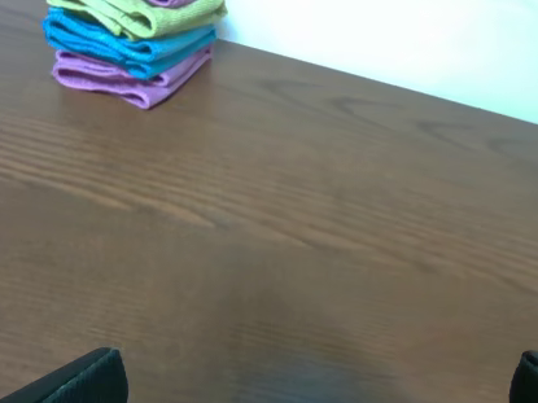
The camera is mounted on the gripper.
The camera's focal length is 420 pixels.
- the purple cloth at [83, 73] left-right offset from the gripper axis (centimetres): 22.1 to the left
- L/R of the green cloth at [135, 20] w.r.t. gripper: left
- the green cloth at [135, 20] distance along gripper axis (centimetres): 34.1
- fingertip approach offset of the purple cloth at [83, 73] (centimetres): 34.7
